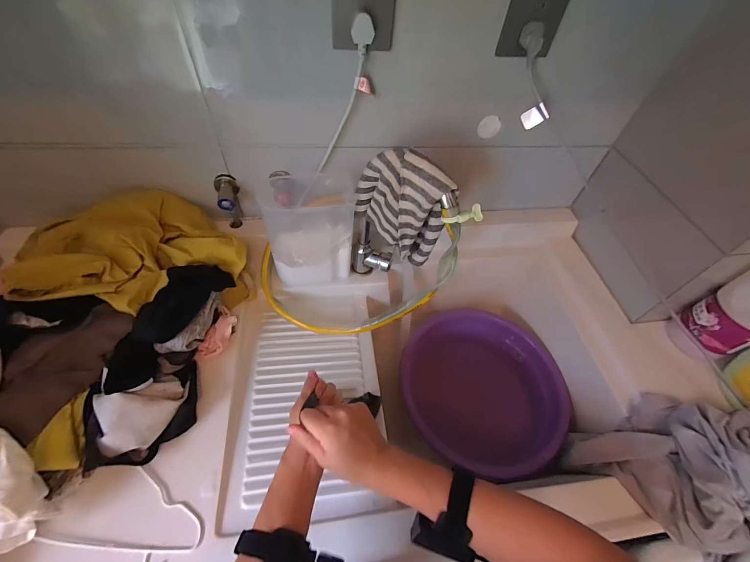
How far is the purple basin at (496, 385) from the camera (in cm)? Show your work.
Opposite edges: (401, 395), (570, 395)
Actual size ~ 34.7 cm
Size in the image = 570 - 401 = 169 px
Focal length ~ 330 px
Distance from the camera = focal length * actual size / size in the image = 330 * 34.7 / 169 = 67.8 cm
